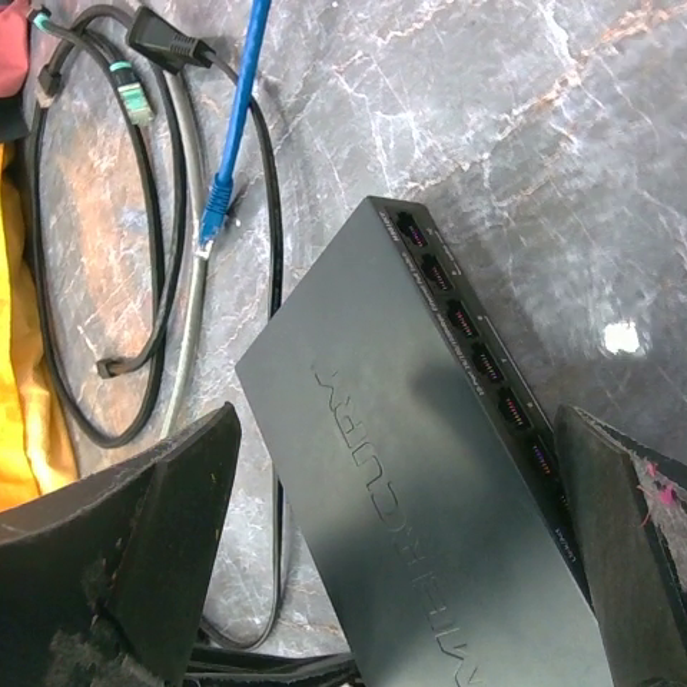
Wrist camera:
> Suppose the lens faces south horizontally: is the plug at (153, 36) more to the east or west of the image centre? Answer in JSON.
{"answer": "east"}
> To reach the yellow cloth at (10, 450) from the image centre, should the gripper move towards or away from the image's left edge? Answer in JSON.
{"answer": "towards"}
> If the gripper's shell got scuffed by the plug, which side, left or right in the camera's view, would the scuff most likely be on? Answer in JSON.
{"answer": "left"}
